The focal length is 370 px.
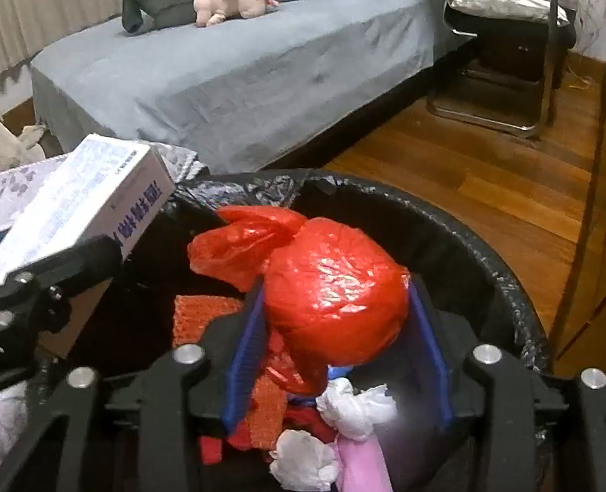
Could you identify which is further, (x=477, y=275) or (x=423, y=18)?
(x=423, y=18)

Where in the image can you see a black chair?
(506, 41)

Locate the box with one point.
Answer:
[94,210]

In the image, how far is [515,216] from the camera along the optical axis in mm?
930

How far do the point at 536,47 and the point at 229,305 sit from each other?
1.812 m

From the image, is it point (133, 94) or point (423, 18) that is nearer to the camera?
point (133, 94)

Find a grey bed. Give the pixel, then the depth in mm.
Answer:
[245, 84], 807 mm

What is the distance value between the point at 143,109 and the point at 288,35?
457 mm

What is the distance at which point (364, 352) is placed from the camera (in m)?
0.112

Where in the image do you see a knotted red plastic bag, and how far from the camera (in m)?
(337, 295), 0.112 m

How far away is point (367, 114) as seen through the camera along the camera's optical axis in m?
1.191

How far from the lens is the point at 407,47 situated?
118.7 centimetres

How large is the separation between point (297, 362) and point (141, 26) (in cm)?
164.2

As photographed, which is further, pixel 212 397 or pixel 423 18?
pixel 423 18

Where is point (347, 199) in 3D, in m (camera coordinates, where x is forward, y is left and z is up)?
(0.305, -0.037, 0.038)

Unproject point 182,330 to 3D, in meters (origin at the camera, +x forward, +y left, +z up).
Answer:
(0.325, 0.111, -0.080)

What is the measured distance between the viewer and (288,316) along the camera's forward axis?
11.3 centimetres

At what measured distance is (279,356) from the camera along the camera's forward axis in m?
0.125

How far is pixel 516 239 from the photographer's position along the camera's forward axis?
0.873 metres

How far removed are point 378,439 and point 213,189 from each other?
24.5 centimetres

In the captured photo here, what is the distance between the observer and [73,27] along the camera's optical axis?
1.880 m
